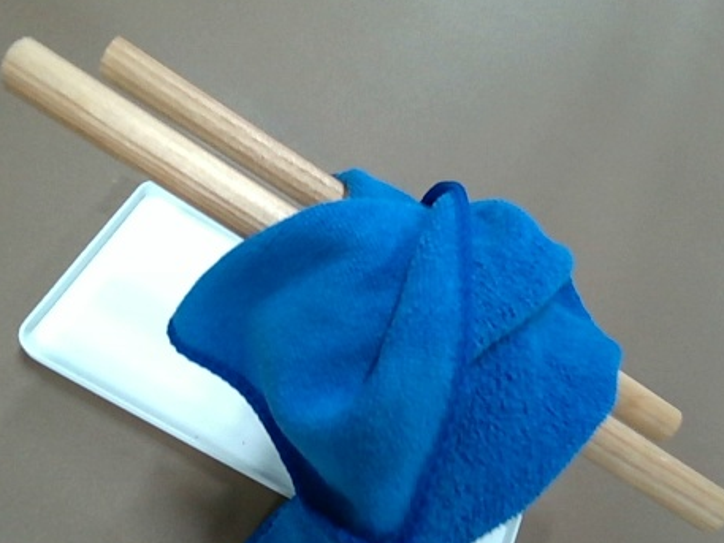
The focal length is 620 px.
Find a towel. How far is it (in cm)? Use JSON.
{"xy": [419, 356], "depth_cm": 14.0}
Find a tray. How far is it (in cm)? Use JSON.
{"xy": [97, 326], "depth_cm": 27.3}
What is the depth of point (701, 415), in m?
0.368
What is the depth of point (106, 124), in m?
0.158
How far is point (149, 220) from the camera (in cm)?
29.9
